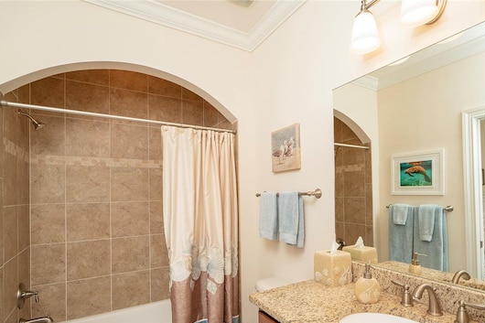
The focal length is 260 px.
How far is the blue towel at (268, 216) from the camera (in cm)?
182.8
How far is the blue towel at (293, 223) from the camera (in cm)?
164.3
